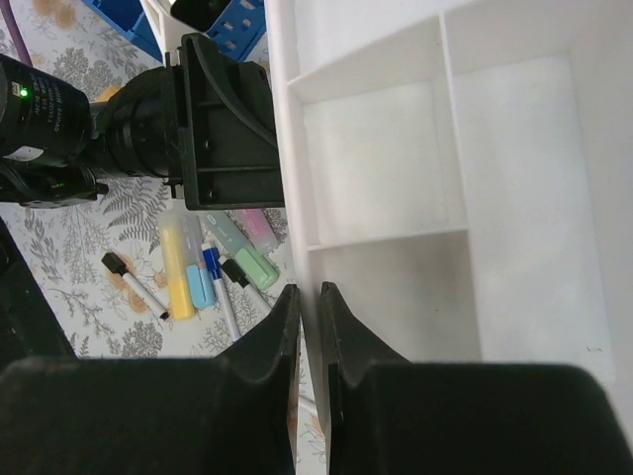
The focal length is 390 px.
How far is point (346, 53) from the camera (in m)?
0.143
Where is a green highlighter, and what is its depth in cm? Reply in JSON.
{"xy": [258, 269], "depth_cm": 38.3}
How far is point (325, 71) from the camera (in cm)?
14.7
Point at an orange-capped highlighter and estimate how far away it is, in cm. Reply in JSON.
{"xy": [170, 228], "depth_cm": 41.6}
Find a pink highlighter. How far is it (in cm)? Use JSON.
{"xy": [253, 220], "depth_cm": 38.8}
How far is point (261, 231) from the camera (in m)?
0.386
